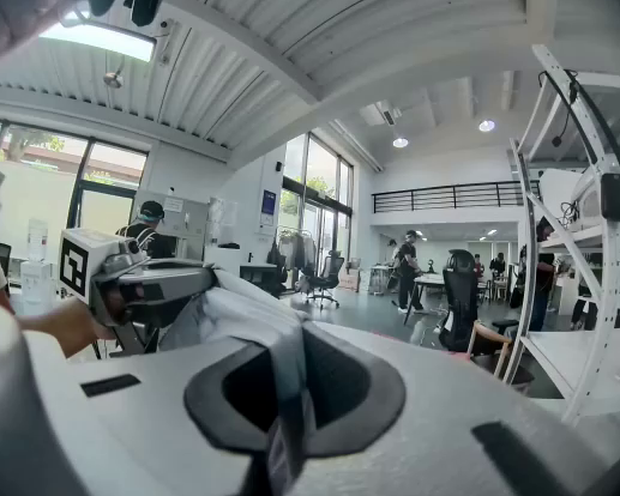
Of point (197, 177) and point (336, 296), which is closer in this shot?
point (197, 177)

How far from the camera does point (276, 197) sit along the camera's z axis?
11.807 feet

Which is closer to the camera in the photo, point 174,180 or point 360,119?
point 174,180

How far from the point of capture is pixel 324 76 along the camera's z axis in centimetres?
124.5

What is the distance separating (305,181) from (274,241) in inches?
80.36

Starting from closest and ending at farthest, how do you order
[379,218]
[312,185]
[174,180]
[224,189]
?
[174,180] < [224,189] < [312,185] < [379,218]

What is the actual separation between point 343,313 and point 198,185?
334.0 centimetres

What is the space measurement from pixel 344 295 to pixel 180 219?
4.197 m

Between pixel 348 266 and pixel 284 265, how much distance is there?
2.654 metres

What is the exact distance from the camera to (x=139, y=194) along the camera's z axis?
5.033 ft

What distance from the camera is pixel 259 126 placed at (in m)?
2.035

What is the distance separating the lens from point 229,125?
200.7 cm

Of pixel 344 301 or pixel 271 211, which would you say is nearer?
pixel 271 211

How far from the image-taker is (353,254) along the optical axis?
252.07 inches

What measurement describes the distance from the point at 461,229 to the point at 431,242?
1585mm

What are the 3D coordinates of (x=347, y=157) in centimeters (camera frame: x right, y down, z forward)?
(137.4, -324.8, 603.4)

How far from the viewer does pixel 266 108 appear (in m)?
1.724

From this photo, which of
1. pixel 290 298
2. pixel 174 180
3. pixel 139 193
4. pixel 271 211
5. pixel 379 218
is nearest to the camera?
pixel 139 193

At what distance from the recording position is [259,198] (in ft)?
10.823

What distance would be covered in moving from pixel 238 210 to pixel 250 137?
4.155ft

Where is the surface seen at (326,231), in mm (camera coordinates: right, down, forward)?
(525, -502, 5606)

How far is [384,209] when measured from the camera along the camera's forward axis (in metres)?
7.083

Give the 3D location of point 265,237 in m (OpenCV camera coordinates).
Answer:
(-0.870, -0.197, 3.480)
